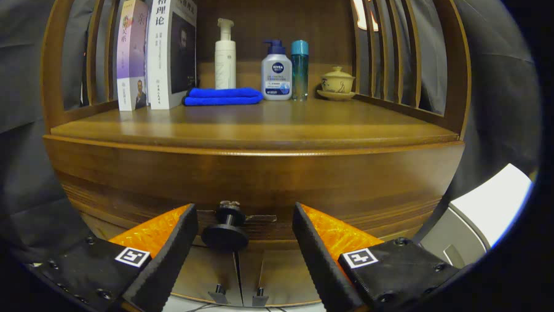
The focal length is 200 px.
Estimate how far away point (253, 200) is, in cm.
16.0
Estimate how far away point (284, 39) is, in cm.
44.6
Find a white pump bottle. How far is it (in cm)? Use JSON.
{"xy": [225, 45], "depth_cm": 36.2}
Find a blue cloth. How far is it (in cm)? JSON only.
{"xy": [198, 92], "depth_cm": 33.4}
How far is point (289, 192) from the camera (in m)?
0.157
